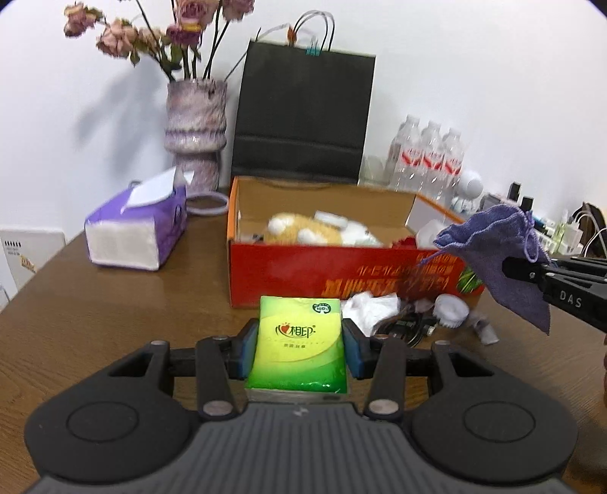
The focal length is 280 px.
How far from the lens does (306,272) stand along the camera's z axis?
9.94 inches

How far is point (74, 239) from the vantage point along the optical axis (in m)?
0.331

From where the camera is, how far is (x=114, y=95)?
19.94 inches

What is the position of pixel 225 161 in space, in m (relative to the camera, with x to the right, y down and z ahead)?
(-0.171, -0.212, 0.599)

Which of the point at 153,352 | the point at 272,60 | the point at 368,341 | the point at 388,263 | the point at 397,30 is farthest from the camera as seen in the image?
the point at 397,30

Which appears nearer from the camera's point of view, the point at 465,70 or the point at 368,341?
the point at 368,341

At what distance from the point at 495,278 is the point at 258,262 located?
0.649ft

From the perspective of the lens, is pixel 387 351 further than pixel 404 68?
No

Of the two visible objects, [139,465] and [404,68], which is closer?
[139,465]

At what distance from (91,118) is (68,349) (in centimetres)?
65.4

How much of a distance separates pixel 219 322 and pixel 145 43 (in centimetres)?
49.1

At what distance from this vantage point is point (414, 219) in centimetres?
48.9

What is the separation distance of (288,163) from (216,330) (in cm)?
38.3

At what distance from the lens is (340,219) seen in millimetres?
340

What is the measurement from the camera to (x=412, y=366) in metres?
0.090

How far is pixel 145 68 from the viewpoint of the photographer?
491mm

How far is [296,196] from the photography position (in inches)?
17.58

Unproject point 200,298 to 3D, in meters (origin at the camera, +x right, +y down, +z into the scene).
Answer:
(-0.100, 0.043, 0.266)

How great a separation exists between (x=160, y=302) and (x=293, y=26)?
609 mm

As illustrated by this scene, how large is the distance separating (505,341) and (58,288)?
20.15 inches

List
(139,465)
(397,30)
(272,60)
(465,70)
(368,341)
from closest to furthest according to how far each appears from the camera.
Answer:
(139,465), (368,341), (272,60), (397,30), (465,70)

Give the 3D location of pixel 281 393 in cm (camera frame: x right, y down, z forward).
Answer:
(-0.8, 6.0, 11.3)

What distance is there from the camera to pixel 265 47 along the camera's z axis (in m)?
0.423
